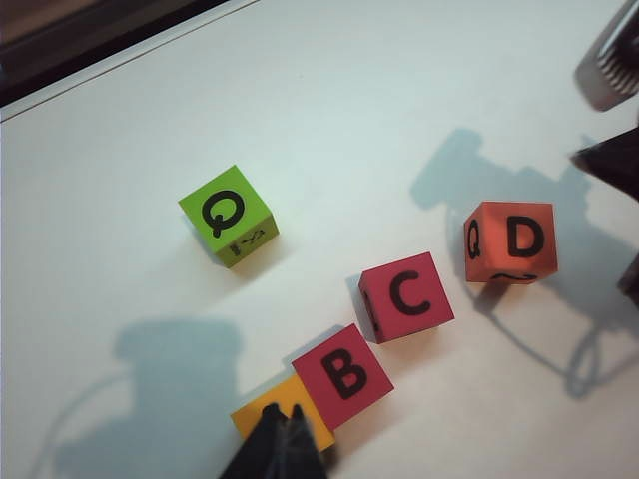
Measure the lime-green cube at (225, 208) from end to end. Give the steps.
True size ≈ 6.5 cm
Endpoints: (208, 182), (254, 250)
Size in pixels = sqrt((254 - 208)^2 + (250 - 182)^2) = 82 px
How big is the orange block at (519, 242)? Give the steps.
True size ≈ 6.5 cm
Endpoints: (464, 242), (554, 242)
Size in pixels = 554 - 464 = 90 px
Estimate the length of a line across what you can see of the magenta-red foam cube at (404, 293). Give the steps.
True size ≈ 5.0 cm
Endpoints: (394, 262), (416, 331)
Size in pixels = sqrt((416 - 394)^2 + (331 - 262)^2) = 72 px
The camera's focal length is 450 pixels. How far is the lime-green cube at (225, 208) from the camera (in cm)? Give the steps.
Depth = focal length * true size / size in pixels = 450 * 6.5 / 82 = 35.7 cm
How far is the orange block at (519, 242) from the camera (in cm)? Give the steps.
Depth = focal length * true size / size in pixels = 450 * 6.5 / 90 = 32.5 cm
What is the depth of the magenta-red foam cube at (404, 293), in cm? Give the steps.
Depth = focal length * true size / size in pixels = 450 * 5.0 / 72 = 31.2 cm
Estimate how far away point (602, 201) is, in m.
0.386
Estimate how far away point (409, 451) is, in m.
0.334
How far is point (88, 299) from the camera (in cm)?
37.0
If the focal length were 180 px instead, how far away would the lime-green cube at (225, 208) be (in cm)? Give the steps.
Depth = focal length * true size / size in pixels = 180 * 6.5 / 82 = 14.3 cm
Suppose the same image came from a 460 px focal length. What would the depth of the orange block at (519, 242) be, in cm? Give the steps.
Depth = focal length * true size / size in pixels = 460 * 6.5 / 90 = 33.2 cm
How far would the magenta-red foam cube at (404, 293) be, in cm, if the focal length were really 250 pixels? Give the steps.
Depth = focal length * true size / size in pixels = 250 * 5.0 / 72 = 17.4 cm
